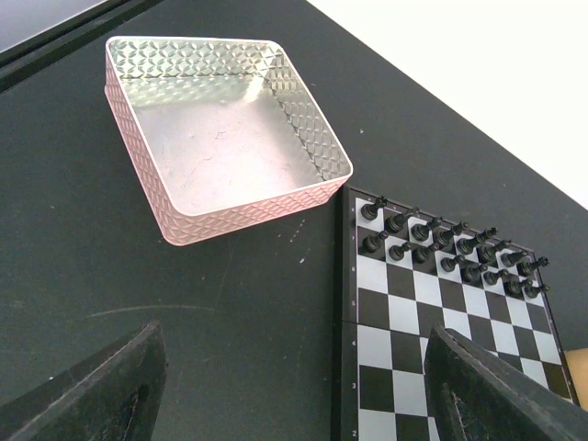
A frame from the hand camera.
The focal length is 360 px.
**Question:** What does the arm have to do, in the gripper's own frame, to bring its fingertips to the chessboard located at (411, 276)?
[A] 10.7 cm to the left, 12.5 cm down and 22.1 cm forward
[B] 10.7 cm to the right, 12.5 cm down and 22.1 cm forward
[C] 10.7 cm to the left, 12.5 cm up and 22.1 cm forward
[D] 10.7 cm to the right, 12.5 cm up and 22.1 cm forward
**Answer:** B

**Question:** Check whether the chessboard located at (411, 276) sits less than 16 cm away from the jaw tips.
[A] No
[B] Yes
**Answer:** A

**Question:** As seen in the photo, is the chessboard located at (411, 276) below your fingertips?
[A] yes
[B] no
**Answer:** B

